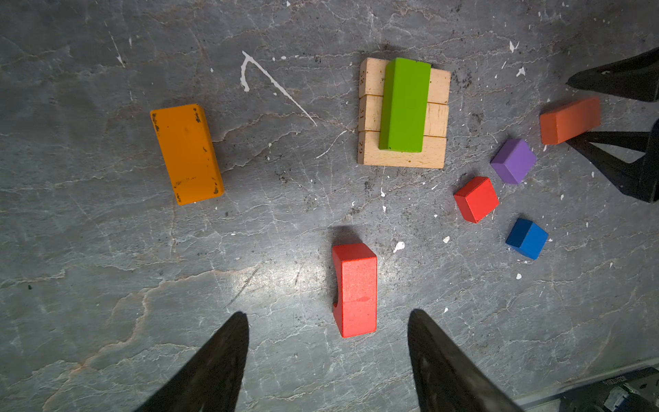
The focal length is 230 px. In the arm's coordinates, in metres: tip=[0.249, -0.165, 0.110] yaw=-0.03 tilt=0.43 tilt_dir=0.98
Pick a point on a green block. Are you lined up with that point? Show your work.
Green block: at (408, 73)
Where the gripper would land: (297, 247)
Offset right in the image ≈ 0.076 m
Offset up in the image ≈ 0.123 m
Image right, in the arm's axes = (cos(yaw), sin(yaw)) = (cos(-0.03), sin(-0.03)) = (1.000, -0.030)
Image up, in the arm's axes = (-sin(yaw), cos(yaw)) = (0.030, 1.000)
Move = offset right · image right + offset up · image up = 0.076 · (1.000, -0.030) + 0.123 · (0.030, 1.000) = (0.080, 0.121) m
Target = tip + move = (0.249, -0.165) + (0.080, 0.121) = (0.329, -0.044) m
Distance to move = √(0.080² + 0.121²) = 0.145 m
Lined up (within 0.02 m)? 0.145 ≥ 0.02, so no
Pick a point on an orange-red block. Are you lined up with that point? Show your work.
Orange-red block: at (355, 259)
Where the gripper would land: (297, 247)
Offset right in the image ≈ 0.041 m
Offset up in the image ≈ -0.004 m
Image right, in the arm's axes = (cos(yaw), sin(yaw)) = (cos(-0.03), sin(-0.03)) = (1.000, -0.030)
Image up, in the arm's axes = (-sin(yaw), cos(yaw)) = (0.030, 1.000)
Move = offset right · image right + offset up · image up = 0.041 · (1.000, -0.030) + (-0.004) · (0.030, 1.000) = (0.041, -0.005) m
Target = tip + move = (0.249, -0.165) + (0.041, -0.005) = (0.290, -0.170) m
Distance to move = √(0.041² + (-0.005)²) = 0.041 m
Lined up (within 0.02 m)? 0.041 ≥ 0.02, so no
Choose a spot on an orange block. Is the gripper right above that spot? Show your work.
Orange block: at (179, 123)
Where the gripper would land: (297, 247)
Offset right in the image ≈ -0.077 m
Offset up in the image ≈ 0.088 m
Image right, in the arm's axes = (cos(yaw), sin(yaw)) = (cos(-0.03), sin(-0.03)) = (1.000, -0.030)
Image up, in the arm's axes = (-sin(yaw), cos(yaw)) = (0.030, 1.000)
Move = offset right · image right + offset up · image up = -0.077 · (1.000, -0.030) + 0.088 · (0.030, 1.000) = (-0.074, 0.090) m
Target = tip + move = (0.249, -0.165) + (-0.074, 0.090) = (0.175, -0.075) m
Distance to move = √((-0.074)² + 0.090²) = 0.117 m
Lined up (within 0.02 m)? 0.117 ≥ 0.02, so no
